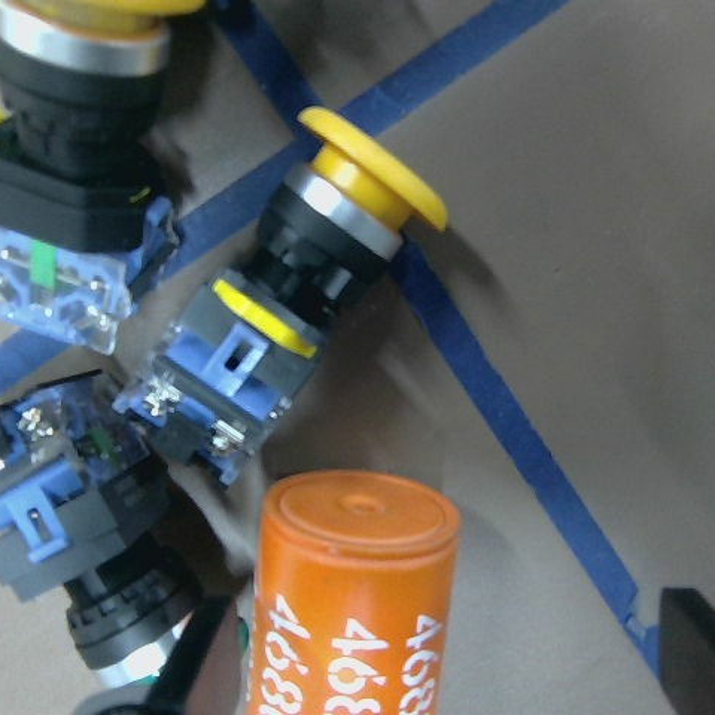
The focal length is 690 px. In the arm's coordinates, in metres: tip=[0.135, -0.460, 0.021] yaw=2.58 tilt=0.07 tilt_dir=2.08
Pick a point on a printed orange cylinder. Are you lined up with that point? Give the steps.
Printed orange cylinder: pixel (356, 596)
Going straight down, the gripper lands at: (443, 607)
Error right in the image ≈ -0.020 m
Error up in the image ≈ 0.015 m
Image right, in the arm's axes = (cos(yaw), sin(yaw)) = (cos(2.58), sin(2.58)) = (-0.846, 0.533)
Image up, in the arm's axes = (-sin(yaw), cos(yaw)) = (-0.533, -0.846)
Move = error right · image right + error up · image up = -0.020 · (-0.846, 0.533) + 0.015 · (-0.533, -0.846) = (0.009, -0.023) m
New position = tip + move = (0.135, -0.460) + (0.009, -0.023) = (0.144, -0.483) m
Length of the move = √(0.009² + (-0.023)²) = 0.025 m
Lined up (within 0.02 m)? 0.025 ≥ 0.02, so no
